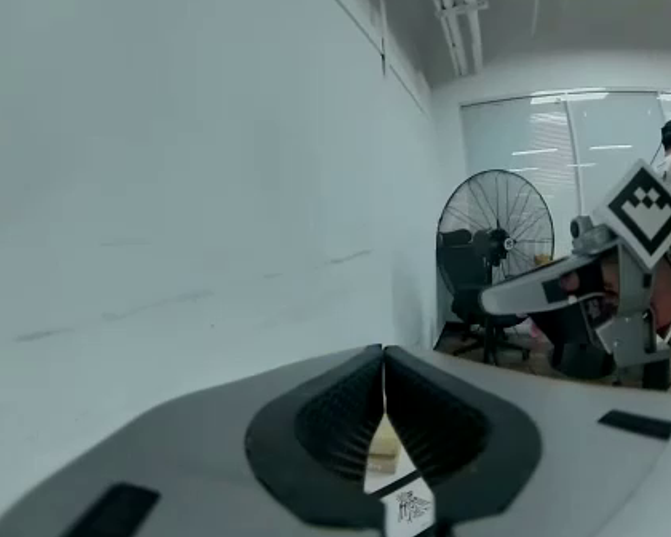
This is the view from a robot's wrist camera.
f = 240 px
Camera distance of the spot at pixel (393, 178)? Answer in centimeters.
about 121.3 cm

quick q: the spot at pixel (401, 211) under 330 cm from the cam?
yes

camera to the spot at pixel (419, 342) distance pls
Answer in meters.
about 1.678 m

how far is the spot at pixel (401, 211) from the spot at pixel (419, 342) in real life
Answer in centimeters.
about 97.1 cm

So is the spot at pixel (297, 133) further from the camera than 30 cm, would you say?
yes

